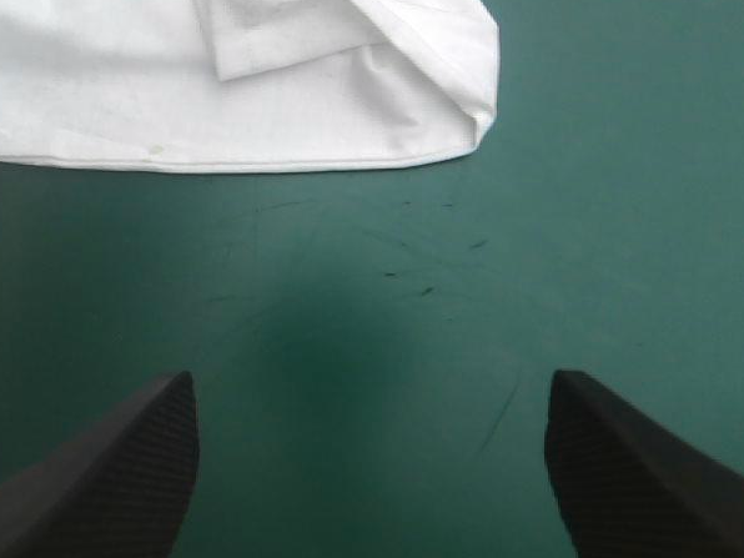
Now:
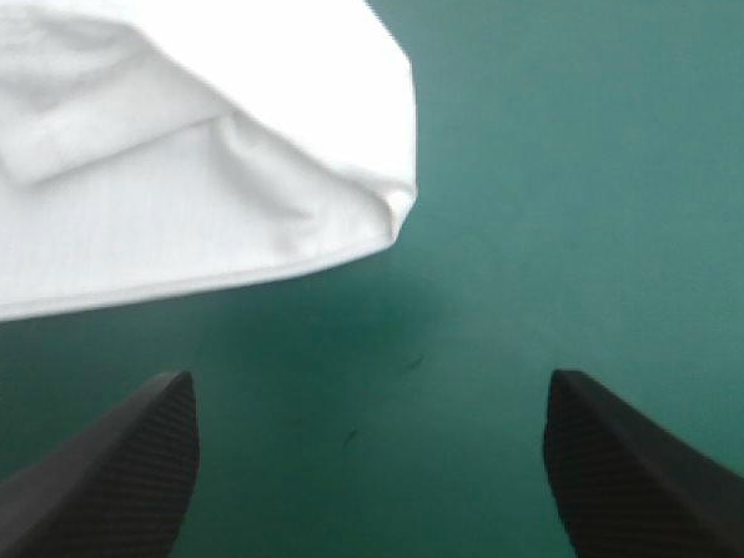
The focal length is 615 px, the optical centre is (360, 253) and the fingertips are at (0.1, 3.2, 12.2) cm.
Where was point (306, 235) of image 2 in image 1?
[412, 138]
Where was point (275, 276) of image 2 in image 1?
[386, 165]
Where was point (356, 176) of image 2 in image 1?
[455, 95]
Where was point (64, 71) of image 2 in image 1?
out of view
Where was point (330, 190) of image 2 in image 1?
[433, 107]
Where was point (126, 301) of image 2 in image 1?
[280, 170]
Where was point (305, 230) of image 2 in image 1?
[411, 134]
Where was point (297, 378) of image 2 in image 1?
[392, 242]
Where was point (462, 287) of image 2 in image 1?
[521, 192]
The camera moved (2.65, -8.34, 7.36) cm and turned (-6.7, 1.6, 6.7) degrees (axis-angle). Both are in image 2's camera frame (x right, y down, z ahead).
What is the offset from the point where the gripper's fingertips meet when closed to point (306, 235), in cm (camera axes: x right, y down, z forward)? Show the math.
Match in image 1: (412, 138)
Lens distortion: small
Without the rotation = (412, 138) rotated by (6.7, -1.6, -6.7) degrees = (378, 57)
Shift in y = 57 - 235 = -178 px
Pixels from centre = 57 - 253 = -196 px
Depth = (focal length · move down - pixels from centre · move ahead) / shift = (615 · (-8.34) - (-196) · 7.36) / (-178) = (-5129.1 - (-1442.56)) / (-178) = -3686.54 / (-178) = 20.7 cm
Right of the camera = (x - centre x) · depth / focal length = (306 - 360) · 20.7 / 615 = -1.8 cm
Down from the camera = (y - centre y) · depth / focal length = (235 - 253) · 20.7 / 615 = -0.6 cm
From the fingertips = (right, down, depth) - fingertips = (-1.8, -0.6, 20.7) - (0.1, 3.2, 12.2) = (-1.9, -3.8, 8.5) cm
Between the fingers? no
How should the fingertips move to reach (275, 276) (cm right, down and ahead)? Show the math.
Match in image 1: (386, 165)
Lens distortion: small
Without the rotation = (386, 165) rotated by (6.7, -1.6, -6.7) degrees = (354, 89)
Shift in y = 89 - 276 = -187 px
Pixels from centre = 89 - 253 = -164 px
Depth = (focal length · move down - pixels from centre · move ahead) / shift = (615 · (-8.34) - (-164) · 7.36) / (-187) = (-5129.1 - (-1207.04)) / (-187) = -3922.06 / (-187) = 21.0 cm
Right of the camera = (x - centre x) · depth / focal length = (275 - 360) · 21.0 / 615 = -2.9 cm
Down from the camera = (y - centre y) · depth / focal length = (276 - 253) · 21.0 / 615 = 0.8 cm
From the fingertips = (right, down, depth) - fingertips = (-2.9, 0.8, 21.0) - (0.1, 3.2, 12.2) = (-3.0, -2.4, 8.8) cm
Between the fingers? no
